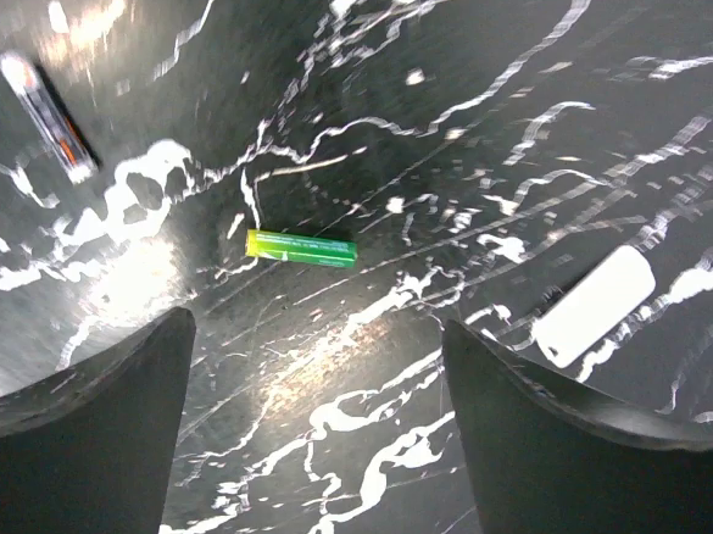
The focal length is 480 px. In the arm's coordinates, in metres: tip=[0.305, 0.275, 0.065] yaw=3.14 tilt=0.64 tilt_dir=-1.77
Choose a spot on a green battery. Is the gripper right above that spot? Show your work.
Green battery: at (272, 245)
Going straight down, the gripper lands at: (306, 288)
Offset right in the picture ≈ -0.013 m
Offset up in the picture ≈ 0.020 m
Picture right, in the arm's axes = (cos(yaw), sin(yaw)) = (cos(3.14), sin(3.14)) = (-1.000, 0.002)
Picture up, in the arm's axes = (-sin(yaw), cos(yaw)) = (-0.002, -1.000)
Move = offset right × picture right + offset up × picture up = -0.013 × (-1.000, 0.002) + 0.020 × (-0.002, -1.000) = (0.013, -0.020) m
New position = tip + move = (0.305, 0.275) + (0.013, -0.020) = (0.318, 0.255) m
Distance to move = √(0.013² + (-0.020)²) = 0.024 m
Lined up (within 0.02 m)? 0.024 ≥ 0.02, so no
